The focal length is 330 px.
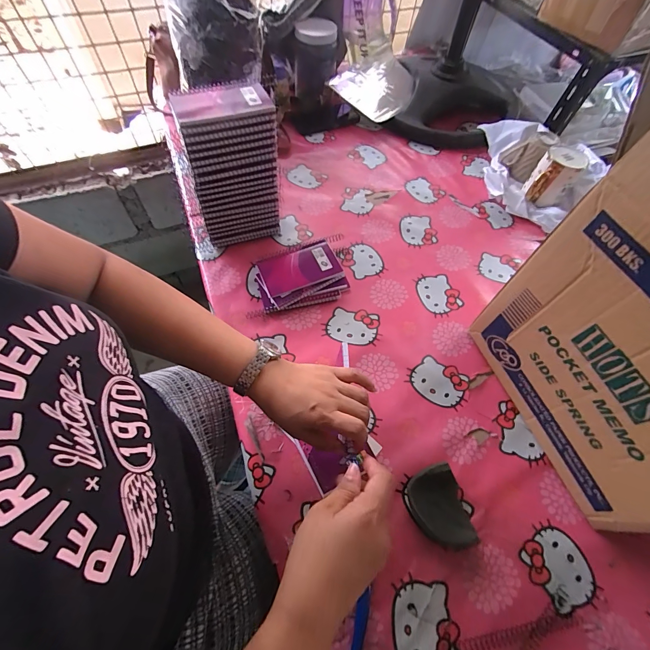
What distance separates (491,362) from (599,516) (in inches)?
8.80

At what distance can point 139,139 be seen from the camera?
0.97m

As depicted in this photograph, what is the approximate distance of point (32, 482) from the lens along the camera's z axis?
0.611 ft

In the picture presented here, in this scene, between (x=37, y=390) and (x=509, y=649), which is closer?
(x=37, y=390)

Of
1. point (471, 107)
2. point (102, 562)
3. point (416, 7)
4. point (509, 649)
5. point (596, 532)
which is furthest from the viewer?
point (416, 7)

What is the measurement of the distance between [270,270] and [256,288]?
4.2 centimetres

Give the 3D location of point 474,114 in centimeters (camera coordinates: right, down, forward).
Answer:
(39.0, -54.9, 86.9)

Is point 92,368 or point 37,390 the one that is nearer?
point 37,390

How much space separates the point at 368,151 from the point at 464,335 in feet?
1.62

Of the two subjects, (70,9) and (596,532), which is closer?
(596,532)

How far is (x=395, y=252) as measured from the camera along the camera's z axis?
0.64 metres

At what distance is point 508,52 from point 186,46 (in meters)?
1.08

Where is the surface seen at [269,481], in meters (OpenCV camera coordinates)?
(-0.072, 0.202, 0.430)

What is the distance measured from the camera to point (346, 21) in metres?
0.91

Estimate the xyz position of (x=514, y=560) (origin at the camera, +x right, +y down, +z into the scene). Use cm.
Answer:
(22.8, 28.3, 40.1)

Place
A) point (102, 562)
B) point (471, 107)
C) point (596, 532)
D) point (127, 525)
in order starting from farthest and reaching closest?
point (471, 107), point (596, 532), point (127, 525), point (102, 562)

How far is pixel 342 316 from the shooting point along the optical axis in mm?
562

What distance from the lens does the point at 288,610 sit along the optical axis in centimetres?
24.0

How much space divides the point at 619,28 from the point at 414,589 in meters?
1.16

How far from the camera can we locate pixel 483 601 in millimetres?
378

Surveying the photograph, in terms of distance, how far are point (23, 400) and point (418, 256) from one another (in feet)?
1.95

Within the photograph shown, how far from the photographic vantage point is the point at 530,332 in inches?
17.29

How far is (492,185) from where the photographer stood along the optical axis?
704mm
